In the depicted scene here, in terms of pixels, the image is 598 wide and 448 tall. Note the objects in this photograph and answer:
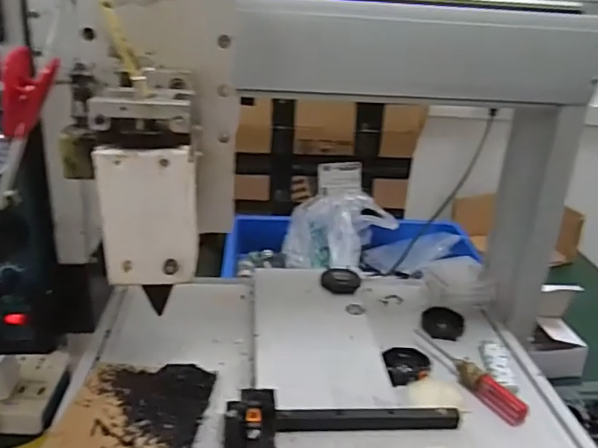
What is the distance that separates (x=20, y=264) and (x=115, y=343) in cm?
12.1

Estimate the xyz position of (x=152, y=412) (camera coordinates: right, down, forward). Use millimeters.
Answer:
(-122, 157, 468)

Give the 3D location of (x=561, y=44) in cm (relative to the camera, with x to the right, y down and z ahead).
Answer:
(24.2, -16.5, 51.2)

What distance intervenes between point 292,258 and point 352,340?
1.126 ft

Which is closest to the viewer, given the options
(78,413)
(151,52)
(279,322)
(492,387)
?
(151,52)

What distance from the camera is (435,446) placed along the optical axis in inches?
16.14

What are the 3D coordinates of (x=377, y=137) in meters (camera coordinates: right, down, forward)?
(0.137, -0.152, 0.981)

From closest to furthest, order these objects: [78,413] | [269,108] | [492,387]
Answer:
[78,413]
[492,387]
[269,108]

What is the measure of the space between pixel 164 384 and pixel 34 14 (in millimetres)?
325

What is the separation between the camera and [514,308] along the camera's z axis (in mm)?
631

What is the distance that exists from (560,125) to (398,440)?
13.26 inches

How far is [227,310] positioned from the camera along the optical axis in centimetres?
64.9

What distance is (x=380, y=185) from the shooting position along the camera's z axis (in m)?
1.024

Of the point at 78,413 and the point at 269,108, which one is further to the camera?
the point at 269,108

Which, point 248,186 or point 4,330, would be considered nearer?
point 4,330

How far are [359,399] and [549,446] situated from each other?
0.529 ft

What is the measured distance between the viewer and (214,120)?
41.9 cm

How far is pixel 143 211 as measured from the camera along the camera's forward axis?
351 millimetres

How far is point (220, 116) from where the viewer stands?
0.423m

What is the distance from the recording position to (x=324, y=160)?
0.994 meters

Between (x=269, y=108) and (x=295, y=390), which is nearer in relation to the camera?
(x=295, y=390)

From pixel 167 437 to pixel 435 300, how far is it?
346mm

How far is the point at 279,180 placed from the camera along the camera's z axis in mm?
1010
